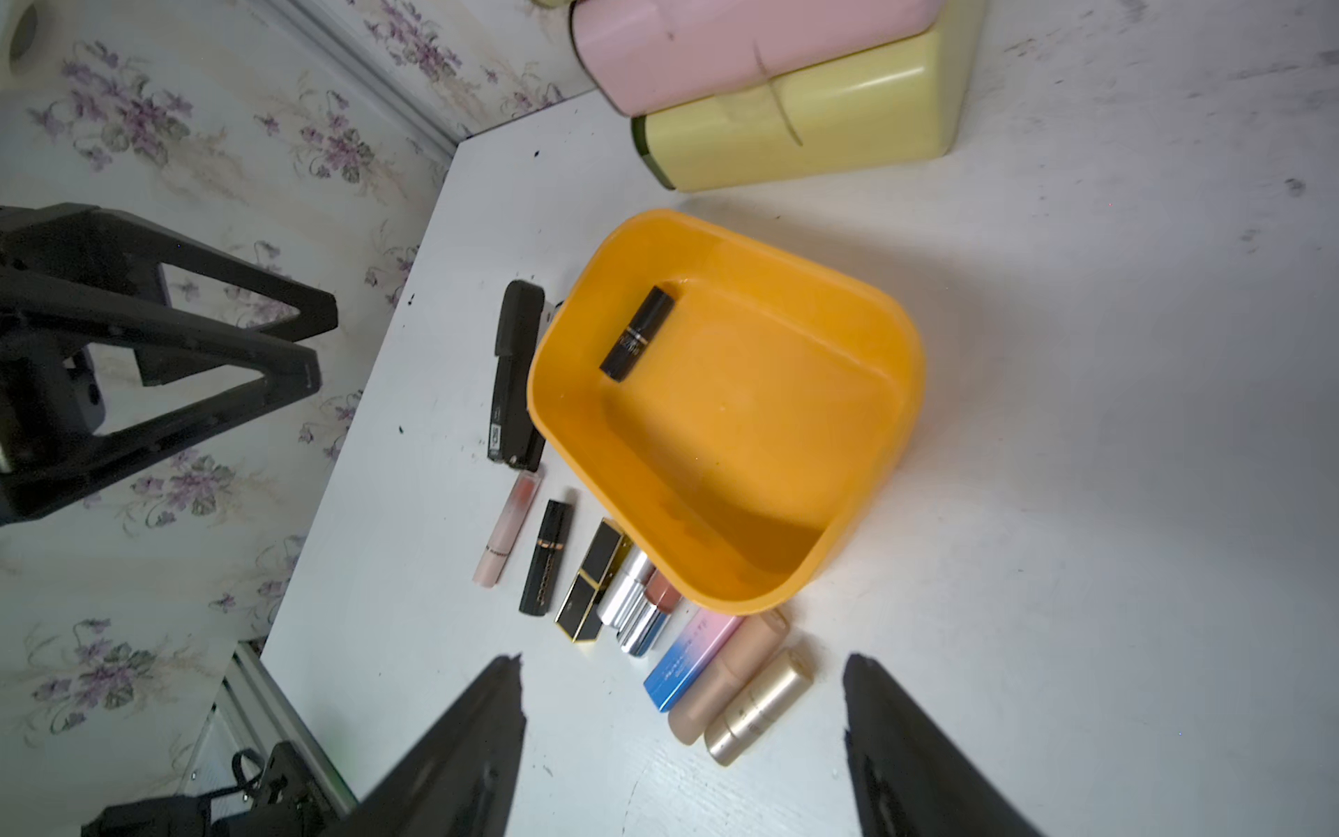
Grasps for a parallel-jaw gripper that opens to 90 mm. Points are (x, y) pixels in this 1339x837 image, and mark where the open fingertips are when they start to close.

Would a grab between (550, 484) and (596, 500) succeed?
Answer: No

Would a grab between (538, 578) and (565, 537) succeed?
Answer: No

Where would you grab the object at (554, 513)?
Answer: [[524, 555], [581, 563]]

